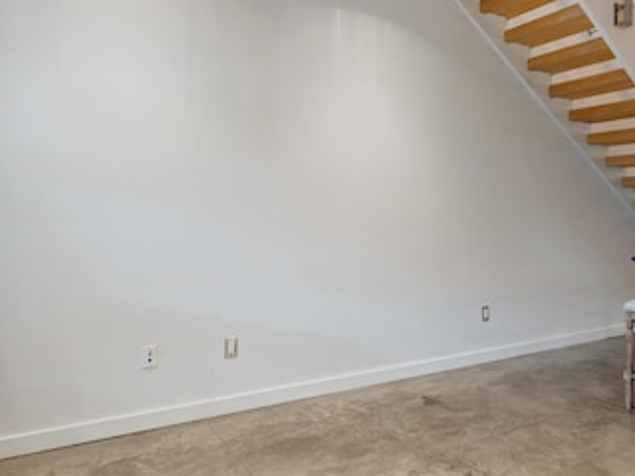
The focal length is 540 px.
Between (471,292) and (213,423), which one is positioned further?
(471,292)

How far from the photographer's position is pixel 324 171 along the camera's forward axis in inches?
135

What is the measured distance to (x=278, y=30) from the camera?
130 inches

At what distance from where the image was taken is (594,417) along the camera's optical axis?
2808 millimetres

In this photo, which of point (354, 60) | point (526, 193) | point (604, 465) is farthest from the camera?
point (526, 193)

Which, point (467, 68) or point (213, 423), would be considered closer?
point (213, 423)

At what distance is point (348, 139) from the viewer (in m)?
3.50

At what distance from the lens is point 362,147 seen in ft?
11.6

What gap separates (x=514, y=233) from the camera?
13.5 feet

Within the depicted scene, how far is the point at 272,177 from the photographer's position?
3.31 m

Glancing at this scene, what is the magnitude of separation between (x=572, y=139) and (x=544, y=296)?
4.53 ft

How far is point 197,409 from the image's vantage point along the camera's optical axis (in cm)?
320

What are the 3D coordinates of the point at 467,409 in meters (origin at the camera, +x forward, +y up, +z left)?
(3.09, -1.01, -0.89)

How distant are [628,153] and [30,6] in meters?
4.05

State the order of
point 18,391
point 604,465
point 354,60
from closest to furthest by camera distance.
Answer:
point 604,465 → point 18,391 → point 354,60

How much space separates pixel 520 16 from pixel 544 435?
276 cm

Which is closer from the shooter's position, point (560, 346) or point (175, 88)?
point (175, 88)

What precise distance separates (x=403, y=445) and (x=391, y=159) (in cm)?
183

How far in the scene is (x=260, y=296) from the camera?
10.9 feet

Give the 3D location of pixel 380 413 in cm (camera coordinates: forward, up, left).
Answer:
(313, -100, -38)

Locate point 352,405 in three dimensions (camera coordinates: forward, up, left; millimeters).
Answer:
(3279, -991, -235)

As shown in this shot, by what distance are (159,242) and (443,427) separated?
1.80 meters

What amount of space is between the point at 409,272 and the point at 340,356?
28.8 inches
